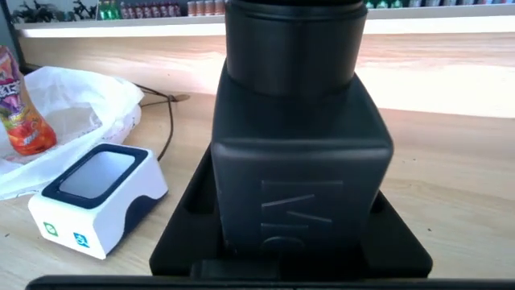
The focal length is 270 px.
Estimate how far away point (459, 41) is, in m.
0.426
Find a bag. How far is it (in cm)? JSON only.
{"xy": [84, 101], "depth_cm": 58.2}
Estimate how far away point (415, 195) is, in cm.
32.3
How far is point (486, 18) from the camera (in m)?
0.335
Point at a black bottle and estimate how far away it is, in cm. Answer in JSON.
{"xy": [302, 145], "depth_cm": 5.2}
